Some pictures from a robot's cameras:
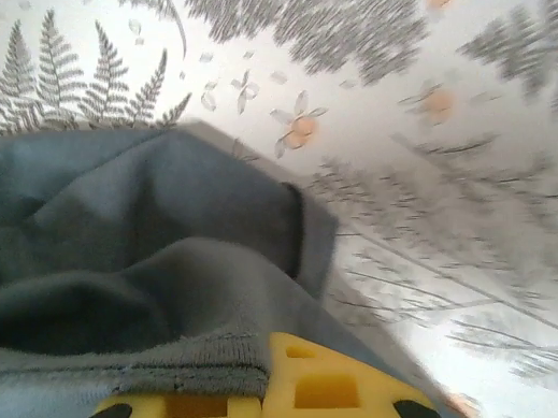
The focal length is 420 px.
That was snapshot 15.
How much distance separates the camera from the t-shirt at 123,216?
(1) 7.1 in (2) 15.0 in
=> (1)
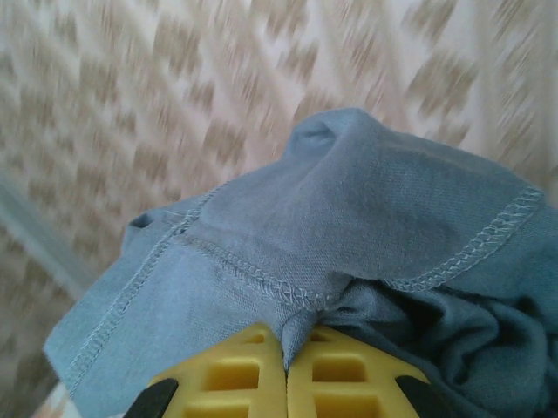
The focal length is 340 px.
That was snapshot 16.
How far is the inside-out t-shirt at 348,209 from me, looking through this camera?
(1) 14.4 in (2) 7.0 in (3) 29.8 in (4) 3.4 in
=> (4)
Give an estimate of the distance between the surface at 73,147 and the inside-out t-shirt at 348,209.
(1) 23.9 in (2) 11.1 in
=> (1)
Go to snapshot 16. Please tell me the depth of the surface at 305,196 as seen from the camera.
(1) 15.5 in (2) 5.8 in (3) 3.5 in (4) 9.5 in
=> (3)
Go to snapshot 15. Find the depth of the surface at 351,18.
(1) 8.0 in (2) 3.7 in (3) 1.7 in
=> (1)
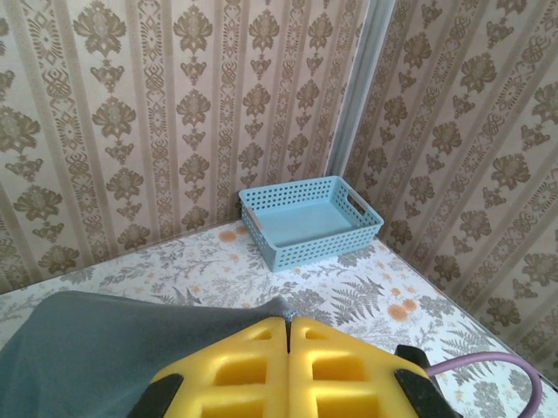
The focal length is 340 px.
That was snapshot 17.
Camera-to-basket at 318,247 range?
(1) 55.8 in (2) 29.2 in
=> (2)
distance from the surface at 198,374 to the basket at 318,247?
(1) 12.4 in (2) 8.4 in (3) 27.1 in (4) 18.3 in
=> (3)
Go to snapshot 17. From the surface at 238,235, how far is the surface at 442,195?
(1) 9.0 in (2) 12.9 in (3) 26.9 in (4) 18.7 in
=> (4)
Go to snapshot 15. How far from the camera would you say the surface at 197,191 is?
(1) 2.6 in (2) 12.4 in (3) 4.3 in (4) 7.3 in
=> (4)
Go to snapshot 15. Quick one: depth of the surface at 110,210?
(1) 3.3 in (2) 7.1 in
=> (2)
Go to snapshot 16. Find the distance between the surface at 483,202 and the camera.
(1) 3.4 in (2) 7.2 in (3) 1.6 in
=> (1)
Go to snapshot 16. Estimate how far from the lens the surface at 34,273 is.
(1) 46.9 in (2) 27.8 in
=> (2)
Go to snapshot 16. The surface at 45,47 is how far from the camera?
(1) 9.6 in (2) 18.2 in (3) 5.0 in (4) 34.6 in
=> (2)
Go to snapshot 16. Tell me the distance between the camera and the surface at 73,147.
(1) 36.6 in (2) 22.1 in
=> (2)
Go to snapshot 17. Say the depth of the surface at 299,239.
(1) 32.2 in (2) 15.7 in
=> (1)
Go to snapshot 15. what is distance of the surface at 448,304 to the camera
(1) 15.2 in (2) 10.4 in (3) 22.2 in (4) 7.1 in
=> (4)
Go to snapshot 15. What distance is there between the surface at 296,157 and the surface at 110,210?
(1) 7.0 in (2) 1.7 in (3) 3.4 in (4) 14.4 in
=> (3)
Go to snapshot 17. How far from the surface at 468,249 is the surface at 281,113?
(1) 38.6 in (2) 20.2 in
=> (2)
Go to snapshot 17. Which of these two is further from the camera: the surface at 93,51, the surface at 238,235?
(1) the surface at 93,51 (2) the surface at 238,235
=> (2)
